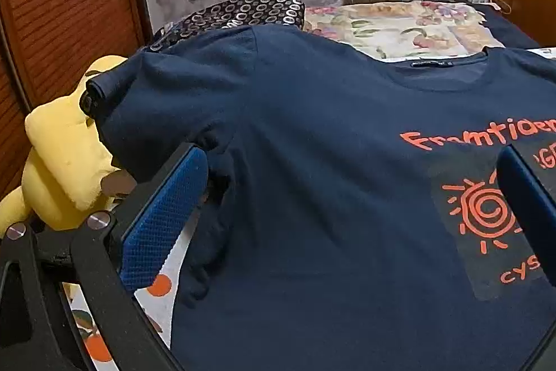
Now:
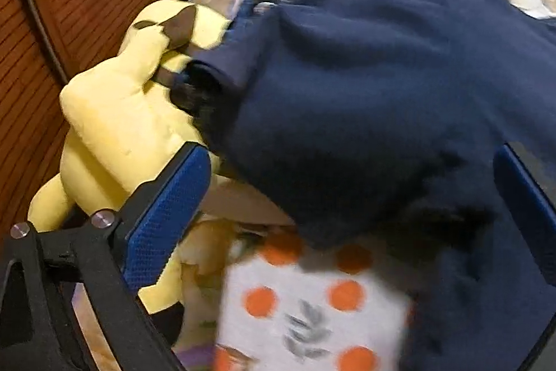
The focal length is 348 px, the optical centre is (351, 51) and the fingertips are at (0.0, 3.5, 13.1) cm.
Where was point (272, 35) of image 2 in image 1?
[136, 70]
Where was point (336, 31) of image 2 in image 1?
[176, 68]
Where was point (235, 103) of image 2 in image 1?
[109, 109]
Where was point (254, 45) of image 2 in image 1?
[122, 74]
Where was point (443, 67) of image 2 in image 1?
[234, 93]
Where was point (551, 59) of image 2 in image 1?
[379, 94]
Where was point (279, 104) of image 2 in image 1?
[133, 109]
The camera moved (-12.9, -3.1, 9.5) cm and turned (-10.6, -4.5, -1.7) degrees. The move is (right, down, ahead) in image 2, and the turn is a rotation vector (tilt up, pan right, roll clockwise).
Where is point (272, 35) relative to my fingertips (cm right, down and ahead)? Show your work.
In image 1: (136, 70)
Lens distortion: too large to triangulate
Depth ≈ 19.2 cm
Right of the camera = (x - centre x) * depth / focal length = (272 - 351) * 19.2 / 348 = -4.4 cm
Down from the camera = (y - centre y) * depth / focal length = (35 - 51) * 19.2 / 348 = -0.9 cm
From the fingertips = (right, down, depth) - fingertips = (-4.4, -0.9, 19.2) - (0.0, 3.5, 13.1) = (-4.4, -4.4, 6.1) cm
If I closed now, would that point be between the fingertips? no
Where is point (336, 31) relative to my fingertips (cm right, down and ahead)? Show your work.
In image 1: (176, 68)
Lens distortion: too large to triangulate
Depth ≈ 20.1 cm
Right of the camera = (x - centre x) * depth / focal length = (336 - 351) * 20.1 / 348 = -0.9 cm
Down from the camera = (y - centre y) * depth / focal length = (31 - 51) * 20.1 / 348 = -1.2 cm
From the fingertips = (right, down, depth) - fingertips = (-0.9, -1.2, 20.1) - (0.0, 3.5, 13.1) = (-0.9, -4.7, 7.0) cm
If I closed now, would that point be between the fingertips? no
